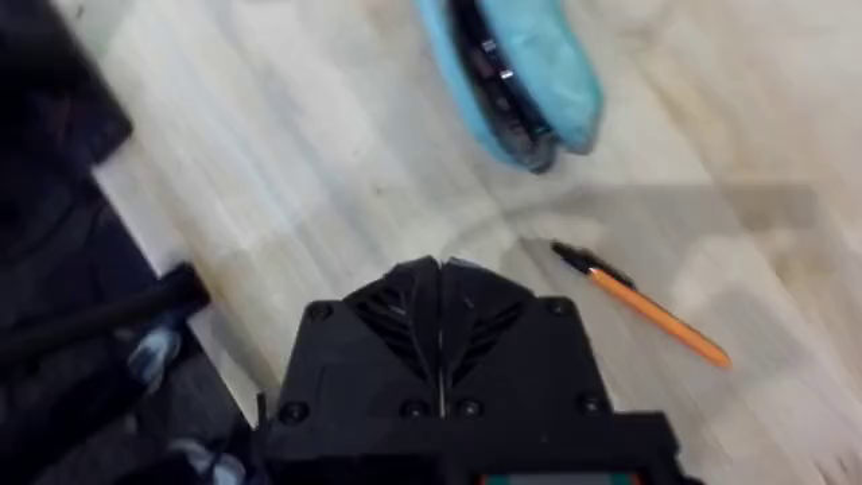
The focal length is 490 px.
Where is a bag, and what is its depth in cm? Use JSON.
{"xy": [519, 74], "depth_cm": 28.7}
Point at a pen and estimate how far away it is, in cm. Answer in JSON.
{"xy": [640, 303], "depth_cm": 35.4}
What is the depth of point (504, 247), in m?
0.383
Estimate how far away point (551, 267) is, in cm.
37.6
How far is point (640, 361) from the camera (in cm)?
36.7
